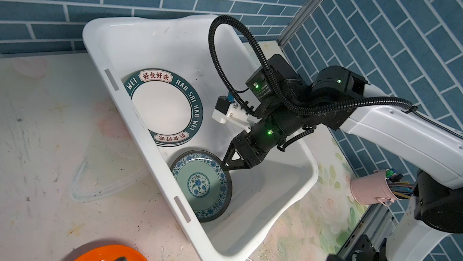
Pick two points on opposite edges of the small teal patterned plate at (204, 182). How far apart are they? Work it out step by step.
Real size ~ 14.7 cm
Opposite edges: (188, 151), (222, 212)
Size in pixels = sqrt((222 - 188)**2 + (212 - 151)**2) = 70 px
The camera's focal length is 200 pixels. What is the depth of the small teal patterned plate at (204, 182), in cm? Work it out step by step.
Depth = focal length * real size / size in pixels = 200 * 14.7 / 70 = 42.0 cm
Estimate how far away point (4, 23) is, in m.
0.354
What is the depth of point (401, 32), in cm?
59.9
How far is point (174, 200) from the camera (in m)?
0.277
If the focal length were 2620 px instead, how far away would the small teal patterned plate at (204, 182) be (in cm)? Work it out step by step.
Depth = focal length * real size / size in pixels = 2620 * 14.7 / 70 = 550.2 cm
